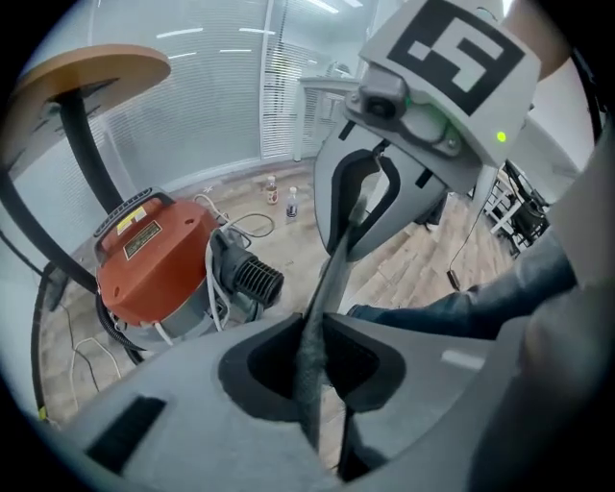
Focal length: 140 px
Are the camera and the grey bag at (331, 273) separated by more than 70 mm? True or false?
True.
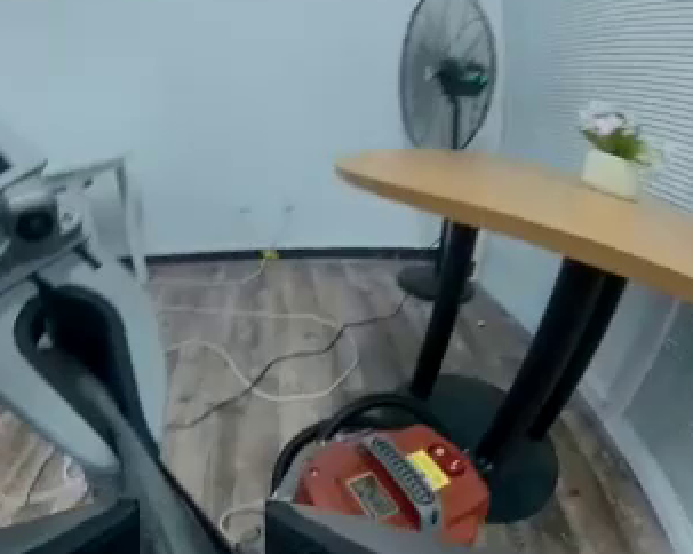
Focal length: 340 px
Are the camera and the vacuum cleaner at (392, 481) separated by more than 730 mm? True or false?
False.
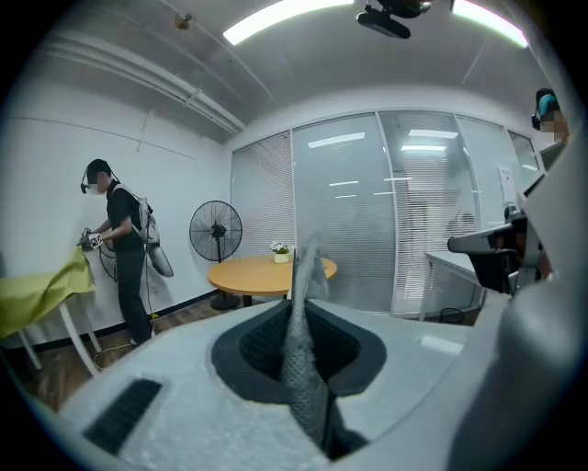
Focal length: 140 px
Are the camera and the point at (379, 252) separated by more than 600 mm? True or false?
True.
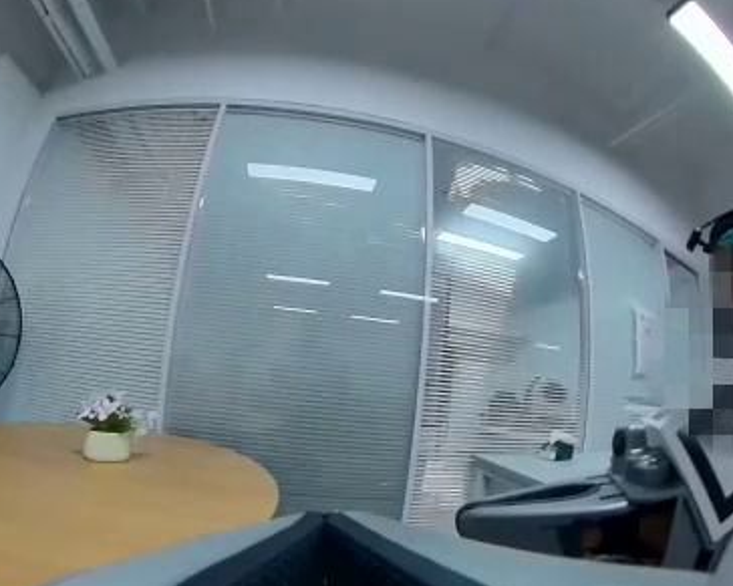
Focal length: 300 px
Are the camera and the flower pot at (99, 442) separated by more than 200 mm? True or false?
True.
